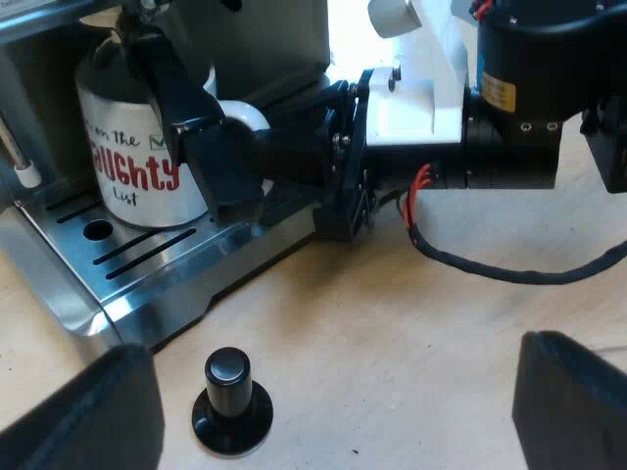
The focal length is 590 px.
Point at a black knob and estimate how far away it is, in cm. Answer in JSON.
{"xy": [230, 400], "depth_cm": 33.0}
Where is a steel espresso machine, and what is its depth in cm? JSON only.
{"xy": [270, 38], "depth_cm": 47.9}
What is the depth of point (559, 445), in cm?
10.2
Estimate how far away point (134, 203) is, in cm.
38.4
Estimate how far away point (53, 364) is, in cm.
39.1
